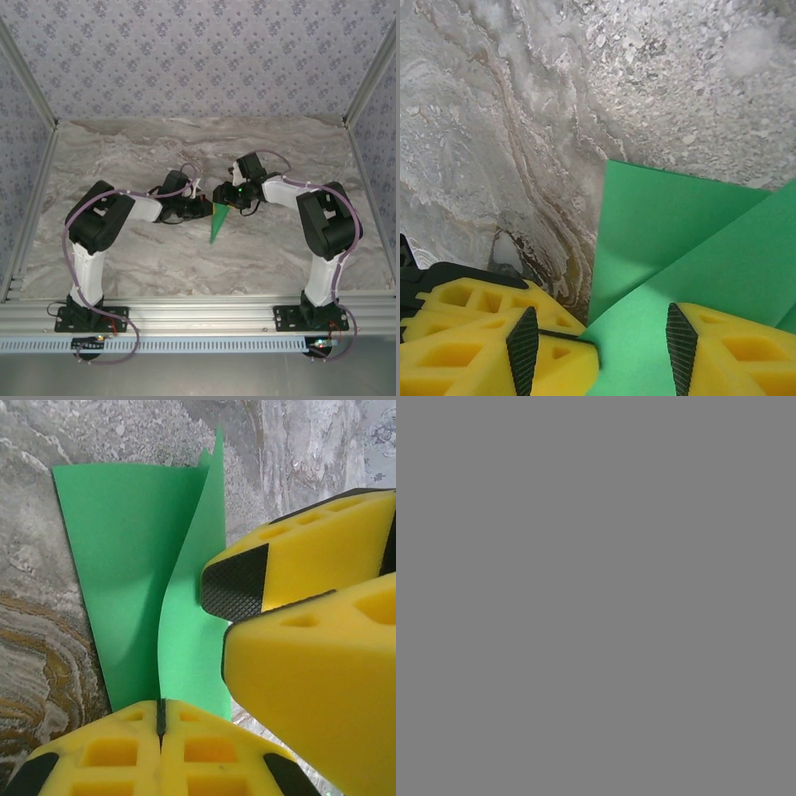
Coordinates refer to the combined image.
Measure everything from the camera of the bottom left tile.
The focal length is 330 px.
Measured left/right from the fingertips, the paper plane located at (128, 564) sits 0.9 centimetres to the left.
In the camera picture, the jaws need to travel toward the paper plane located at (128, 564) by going up.
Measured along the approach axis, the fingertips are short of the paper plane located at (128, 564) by 1.7 centimetres.
